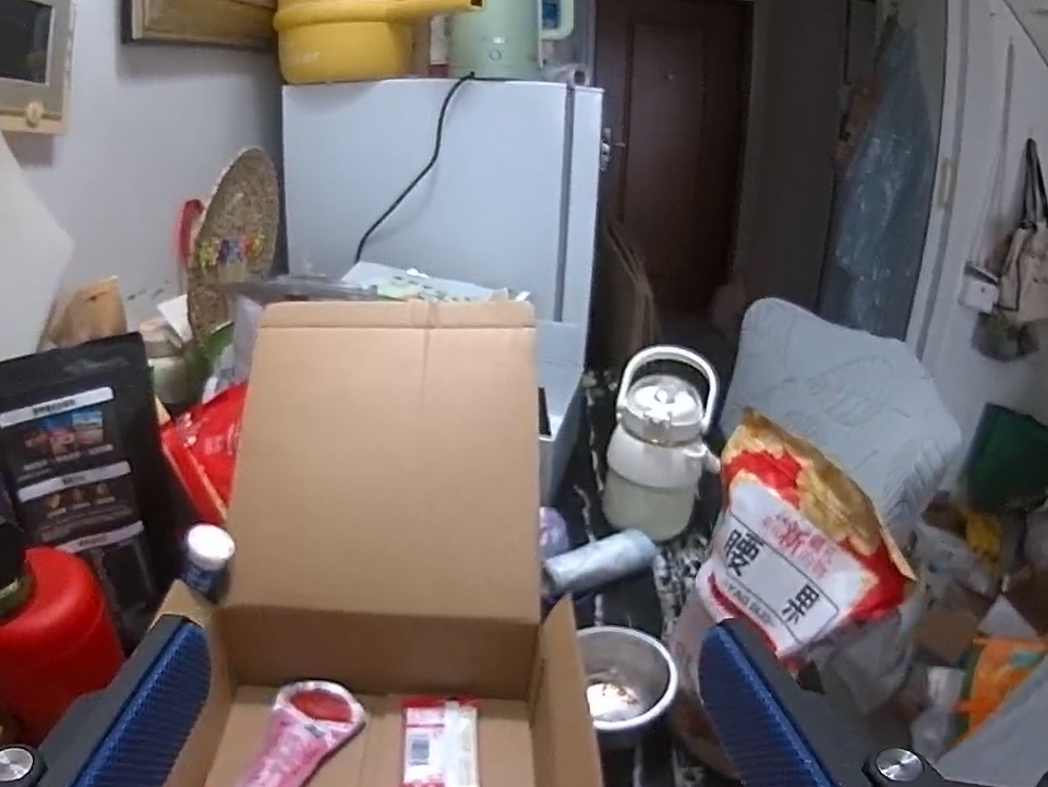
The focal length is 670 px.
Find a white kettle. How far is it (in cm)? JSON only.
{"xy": [660, 457], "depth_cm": 62.7}
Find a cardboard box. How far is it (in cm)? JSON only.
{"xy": [381, 516], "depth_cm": 47.9}
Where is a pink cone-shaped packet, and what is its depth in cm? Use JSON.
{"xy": [314, 718], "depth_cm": 45.7}
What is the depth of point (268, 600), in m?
0.46
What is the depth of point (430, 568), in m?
0.47
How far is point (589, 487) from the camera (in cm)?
78.0
